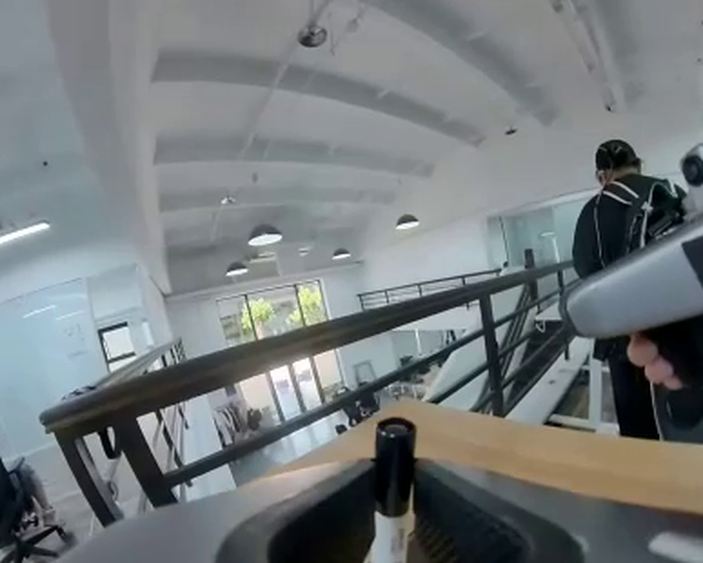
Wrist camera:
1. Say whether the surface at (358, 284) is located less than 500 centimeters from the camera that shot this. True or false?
false
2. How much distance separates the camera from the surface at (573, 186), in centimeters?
It's roughly 368.7 centimeters from the lens.
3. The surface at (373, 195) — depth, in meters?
Roughly 6.207 meters from the viewpoint.
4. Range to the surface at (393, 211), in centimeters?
647.9 centimeters or so.
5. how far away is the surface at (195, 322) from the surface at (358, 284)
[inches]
~160.9 inches
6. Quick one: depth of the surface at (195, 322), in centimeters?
Roughly 571.3 centimeters.
